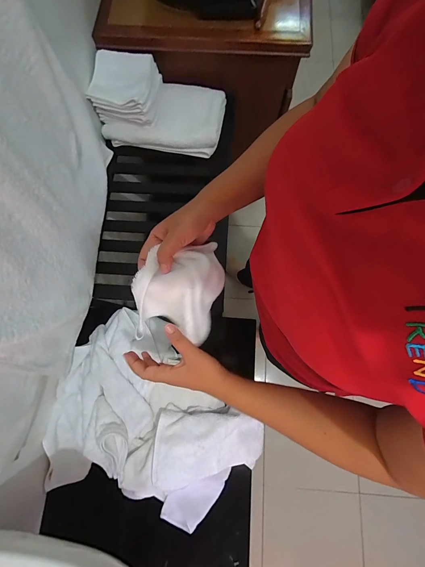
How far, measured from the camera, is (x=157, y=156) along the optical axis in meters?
0.828

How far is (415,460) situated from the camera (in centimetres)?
26.3

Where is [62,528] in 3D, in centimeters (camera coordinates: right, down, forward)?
(-33.9, 55.3, 60.1)

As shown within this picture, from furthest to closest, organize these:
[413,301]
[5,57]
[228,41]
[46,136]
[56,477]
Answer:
1. [228,41]
2. [56,477]
3. [46,136]
4. [5,57]
5. [413,301]

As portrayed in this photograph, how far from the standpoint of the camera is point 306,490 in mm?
1123

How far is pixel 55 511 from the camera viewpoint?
2.009 feet

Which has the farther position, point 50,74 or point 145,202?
point 145,202

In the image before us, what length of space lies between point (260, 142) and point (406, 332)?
12.86 inches

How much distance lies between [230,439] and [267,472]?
681 mm

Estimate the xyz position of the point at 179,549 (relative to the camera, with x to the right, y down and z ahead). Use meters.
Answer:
(-0.076, 0.616, 0.617)

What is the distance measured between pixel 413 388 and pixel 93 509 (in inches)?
30.28

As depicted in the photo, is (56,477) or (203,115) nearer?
(56,477)

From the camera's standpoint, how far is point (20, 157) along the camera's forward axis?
1.420ft

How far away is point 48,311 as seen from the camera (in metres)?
0.523

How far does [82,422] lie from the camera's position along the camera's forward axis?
2.064 ft

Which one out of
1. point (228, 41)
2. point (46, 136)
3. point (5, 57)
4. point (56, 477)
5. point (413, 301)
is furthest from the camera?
point (228, 41)

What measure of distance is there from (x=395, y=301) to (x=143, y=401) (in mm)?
573

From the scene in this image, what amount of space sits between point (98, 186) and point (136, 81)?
306 millimetres

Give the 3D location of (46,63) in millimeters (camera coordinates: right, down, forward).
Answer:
(-307, -406, 491)

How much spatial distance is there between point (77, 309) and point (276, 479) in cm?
106.5

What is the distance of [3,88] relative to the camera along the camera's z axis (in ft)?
1.330

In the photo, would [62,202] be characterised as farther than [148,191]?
No

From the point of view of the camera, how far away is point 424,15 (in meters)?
0.159
